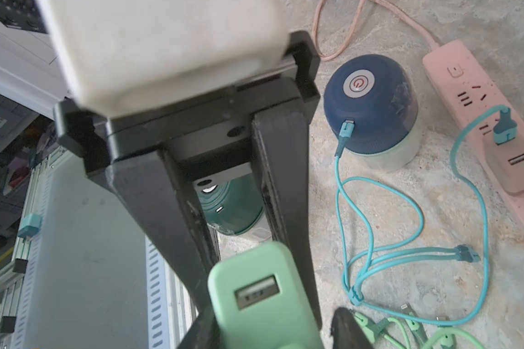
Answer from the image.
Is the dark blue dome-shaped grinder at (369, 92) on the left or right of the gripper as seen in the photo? right
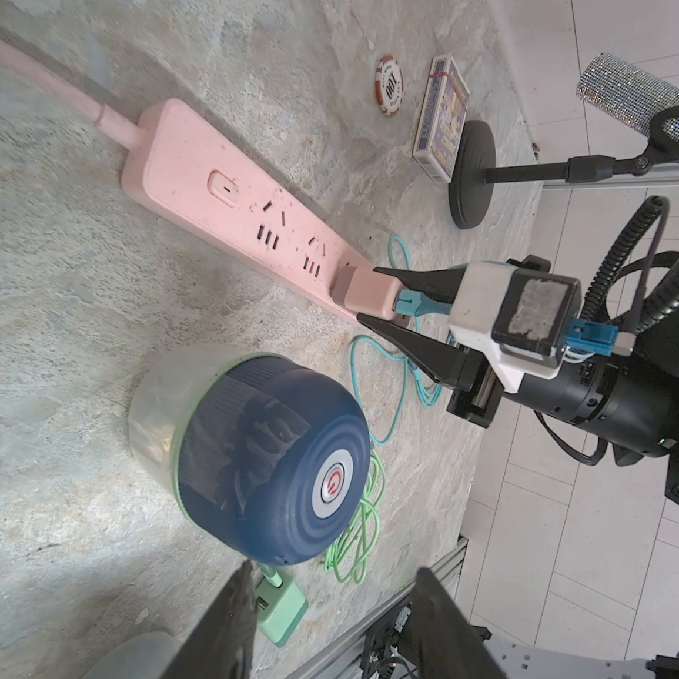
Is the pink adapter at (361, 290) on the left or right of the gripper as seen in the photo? right
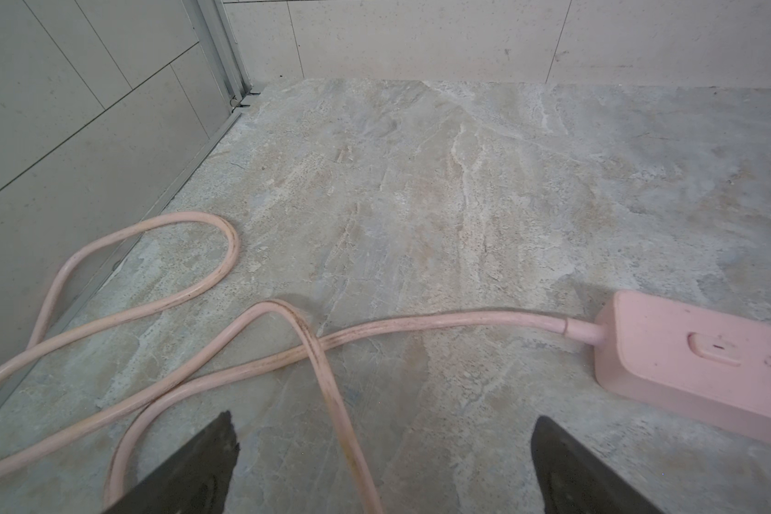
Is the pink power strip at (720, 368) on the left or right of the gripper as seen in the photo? right
